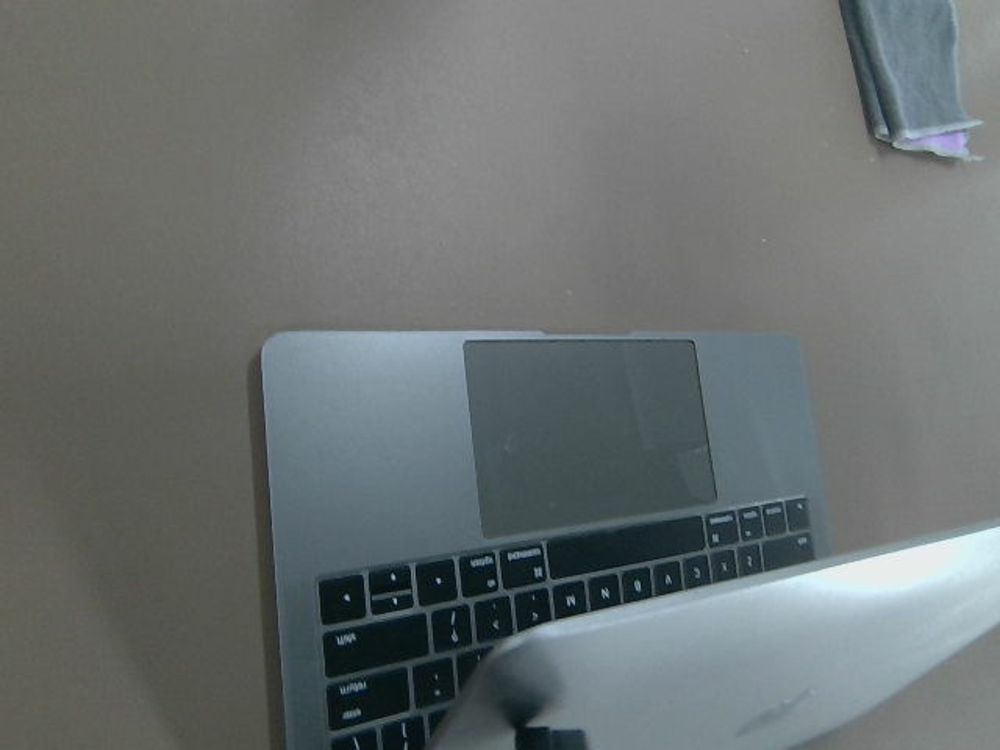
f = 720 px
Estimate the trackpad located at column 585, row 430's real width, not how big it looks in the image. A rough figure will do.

about 9 cm

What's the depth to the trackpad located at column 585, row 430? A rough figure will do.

about 34 cm

